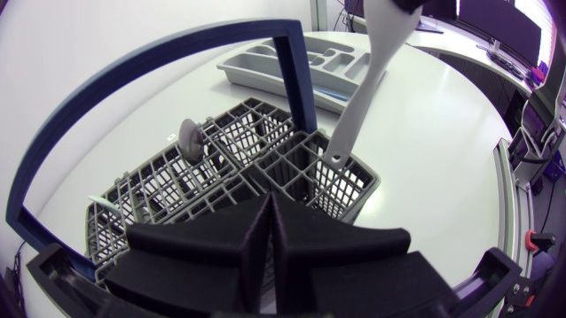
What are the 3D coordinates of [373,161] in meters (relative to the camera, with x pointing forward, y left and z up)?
(0.277, -0.134, -0.006)

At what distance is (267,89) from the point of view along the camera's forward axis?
41.1 cm

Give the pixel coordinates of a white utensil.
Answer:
(358, 106)

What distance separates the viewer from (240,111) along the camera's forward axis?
190 mm

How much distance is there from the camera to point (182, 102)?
45.6cm

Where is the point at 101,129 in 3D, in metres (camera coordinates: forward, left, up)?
(0.411, 0.537, 0.075)

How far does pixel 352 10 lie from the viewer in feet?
3.212

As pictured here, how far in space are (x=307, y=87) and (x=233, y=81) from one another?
0.393 metres

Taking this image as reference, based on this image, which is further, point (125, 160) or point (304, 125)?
point (125, 160)

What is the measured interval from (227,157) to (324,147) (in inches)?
2.96

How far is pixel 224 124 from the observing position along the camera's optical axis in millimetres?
187

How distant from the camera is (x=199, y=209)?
0.124m

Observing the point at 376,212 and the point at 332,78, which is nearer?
the point at 376,212

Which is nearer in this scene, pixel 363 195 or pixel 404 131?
pixel 363 195

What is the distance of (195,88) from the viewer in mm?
496

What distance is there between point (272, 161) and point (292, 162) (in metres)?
0.016

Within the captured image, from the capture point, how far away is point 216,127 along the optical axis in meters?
0.176

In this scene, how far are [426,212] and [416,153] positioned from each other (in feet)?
0.341
